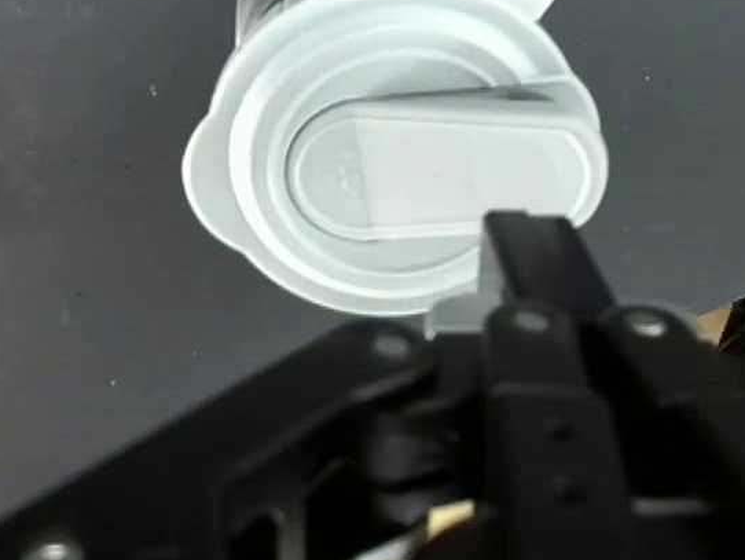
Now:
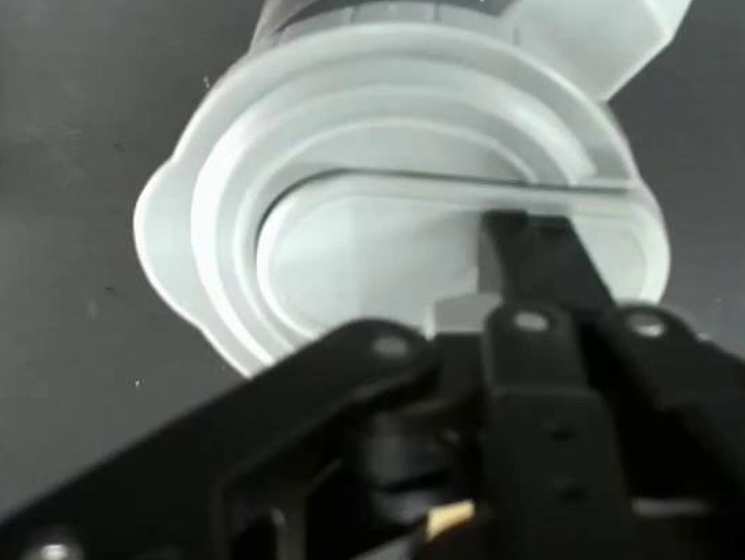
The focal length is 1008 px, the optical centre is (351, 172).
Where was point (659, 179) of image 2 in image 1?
hidden
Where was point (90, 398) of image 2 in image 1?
[70, 403]
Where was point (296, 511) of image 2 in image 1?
on the gripper
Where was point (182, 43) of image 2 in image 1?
[128, 57]
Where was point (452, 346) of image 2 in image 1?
on the gripper
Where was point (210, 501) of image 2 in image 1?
on the gripper
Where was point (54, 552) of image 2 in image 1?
on the gripper
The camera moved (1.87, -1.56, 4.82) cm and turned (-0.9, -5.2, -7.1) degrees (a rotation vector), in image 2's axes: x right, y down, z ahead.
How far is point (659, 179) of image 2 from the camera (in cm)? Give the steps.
Same point in image 1: hidden, so can't triangulate
Estimated depth ≈ 42.9 cm
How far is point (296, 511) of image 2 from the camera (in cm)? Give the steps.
Same point in image 1: it moves with the camera, so can't triangulate
Estimated depth ≈ 10.6 cm
